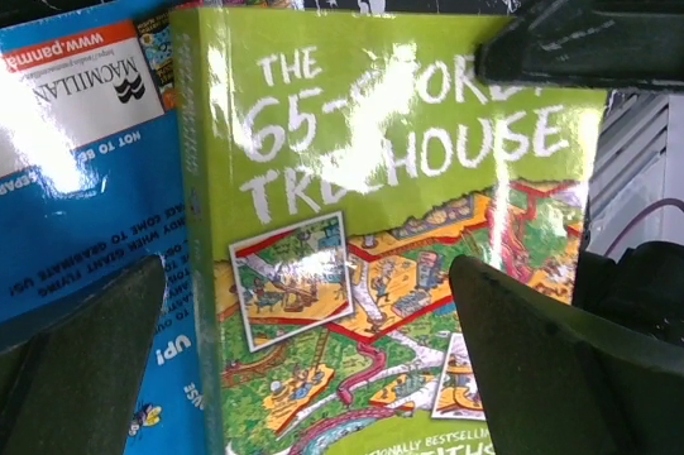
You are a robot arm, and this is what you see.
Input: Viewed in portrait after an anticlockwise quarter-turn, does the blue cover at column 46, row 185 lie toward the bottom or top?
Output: bottom
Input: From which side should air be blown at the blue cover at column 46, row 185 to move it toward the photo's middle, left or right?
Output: left
